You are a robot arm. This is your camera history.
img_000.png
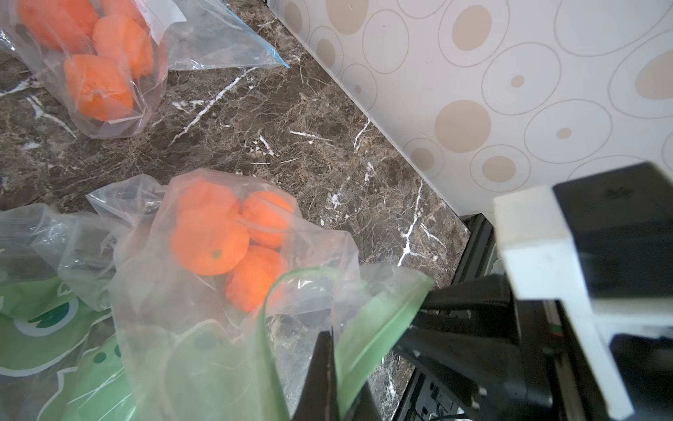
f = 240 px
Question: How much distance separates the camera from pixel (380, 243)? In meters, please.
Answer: It's about 0.422 meters away.

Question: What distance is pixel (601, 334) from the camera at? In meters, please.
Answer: Around 0.082 meters.

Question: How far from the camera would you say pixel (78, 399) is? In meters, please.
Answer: About 0.197 meters from the camera.

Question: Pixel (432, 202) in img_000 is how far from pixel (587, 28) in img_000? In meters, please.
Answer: ~0.317 meters

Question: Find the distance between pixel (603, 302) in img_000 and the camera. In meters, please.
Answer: Its depth is about 0.076 meters.

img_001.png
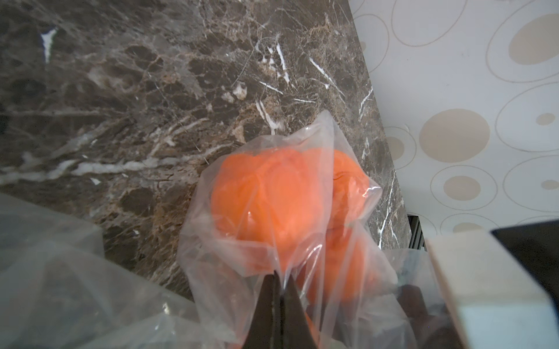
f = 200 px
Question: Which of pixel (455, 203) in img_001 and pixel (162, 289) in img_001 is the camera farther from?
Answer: Pixel (455, 203) in img_001 is further away.

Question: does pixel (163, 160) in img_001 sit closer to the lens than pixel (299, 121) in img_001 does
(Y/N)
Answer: Y

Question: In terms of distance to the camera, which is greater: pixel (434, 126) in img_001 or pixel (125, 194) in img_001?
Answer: I think pixel (434, 126) in img_001.

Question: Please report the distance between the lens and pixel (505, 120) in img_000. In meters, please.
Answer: Pixel (505, 120) in img_000 sits about 0.433 meters away.

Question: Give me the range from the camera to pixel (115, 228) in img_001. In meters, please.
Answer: Around 0.107 meters.

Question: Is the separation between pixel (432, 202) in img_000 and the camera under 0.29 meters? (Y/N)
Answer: N

